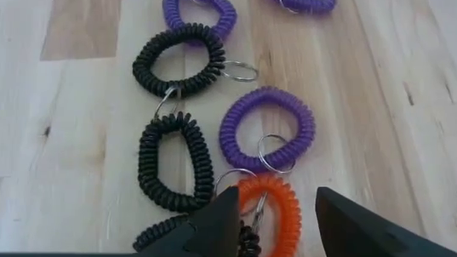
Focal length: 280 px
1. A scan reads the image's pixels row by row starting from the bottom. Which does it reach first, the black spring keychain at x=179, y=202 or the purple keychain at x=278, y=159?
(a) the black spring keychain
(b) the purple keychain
a
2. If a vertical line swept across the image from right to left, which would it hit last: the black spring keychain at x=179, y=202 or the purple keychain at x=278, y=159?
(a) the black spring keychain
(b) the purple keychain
a
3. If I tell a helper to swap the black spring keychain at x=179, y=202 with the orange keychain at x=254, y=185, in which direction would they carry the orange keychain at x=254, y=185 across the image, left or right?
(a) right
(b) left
b
